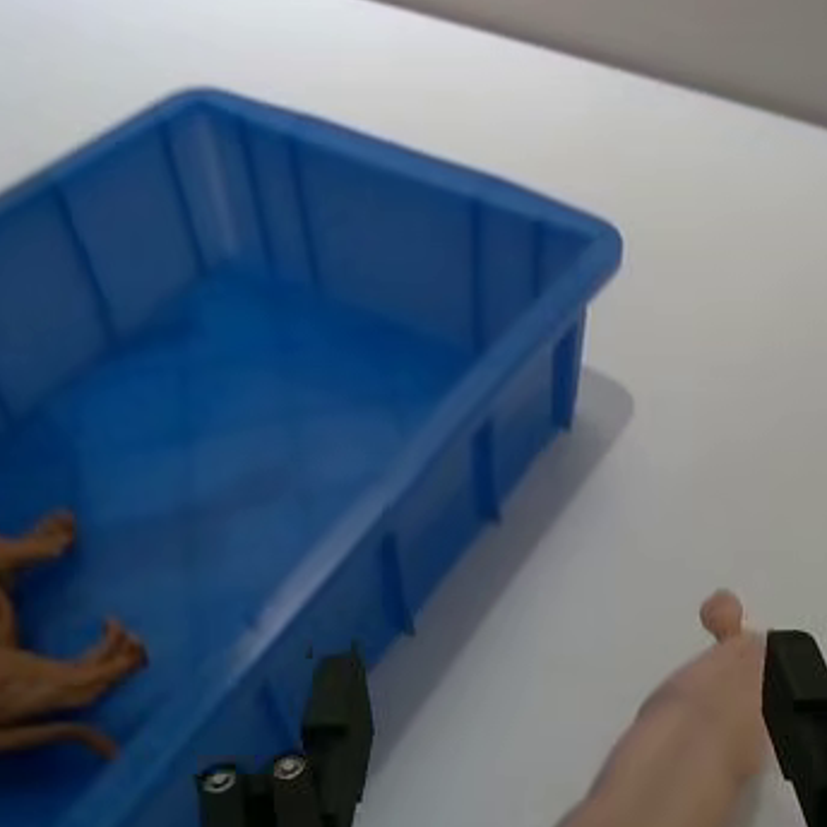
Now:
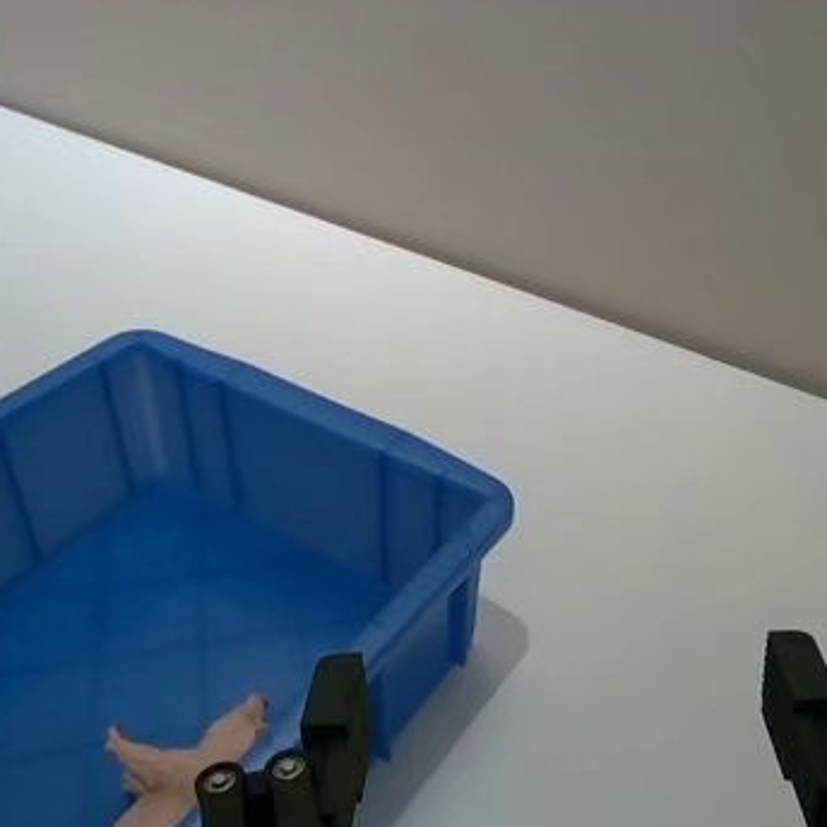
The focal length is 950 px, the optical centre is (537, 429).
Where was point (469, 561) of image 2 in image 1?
[571, 310]
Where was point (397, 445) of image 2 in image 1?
[489, 191]
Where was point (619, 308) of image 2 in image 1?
[713, 81]
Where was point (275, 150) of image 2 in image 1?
out of view
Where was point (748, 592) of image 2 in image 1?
out of view
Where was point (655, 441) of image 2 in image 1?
[760, 211]
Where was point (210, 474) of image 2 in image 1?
[286, 249]
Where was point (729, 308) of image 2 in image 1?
out of view
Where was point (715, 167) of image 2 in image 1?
out of view
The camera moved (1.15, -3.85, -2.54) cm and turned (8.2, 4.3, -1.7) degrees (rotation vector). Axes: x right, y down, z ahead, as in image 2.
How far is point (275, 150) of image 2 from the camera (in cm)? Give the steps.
Same point in image 1: out of view, so can't triangulate
Depth by eye: about 60.9 cm
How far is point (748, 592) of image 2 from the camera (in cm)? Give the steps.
Same point in image 1: out of view, so can't triangulate
Depth by eye: about 38.8 cm
